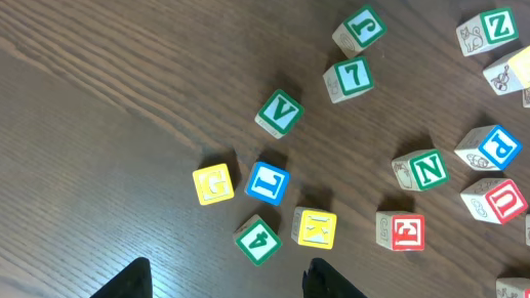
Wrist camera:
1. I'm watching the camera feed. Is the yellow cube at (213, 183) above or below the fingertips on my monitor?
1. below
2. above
2.
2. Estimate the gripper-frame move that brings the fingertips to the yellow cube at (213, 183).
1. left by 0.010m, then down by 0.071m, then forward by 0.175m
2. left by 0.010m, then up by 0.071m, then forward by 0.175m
1.
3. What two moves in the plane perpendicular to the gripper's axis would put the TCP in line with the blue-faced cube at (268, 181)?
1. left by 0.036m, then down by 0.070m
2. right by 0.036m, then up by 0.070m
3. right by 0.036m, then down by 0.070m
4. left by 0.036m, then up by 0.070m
3.
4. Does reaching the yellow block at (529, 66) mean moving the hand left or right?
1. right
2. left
1.
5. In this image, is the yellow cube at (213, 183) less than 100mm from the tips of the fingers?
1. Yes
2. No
2.
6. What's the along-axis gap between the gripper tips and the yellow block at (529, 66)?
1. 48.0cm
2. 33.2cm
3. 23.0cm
3.
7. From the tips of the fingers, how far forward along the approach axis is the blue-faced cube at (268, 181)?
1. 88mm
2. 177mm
2.
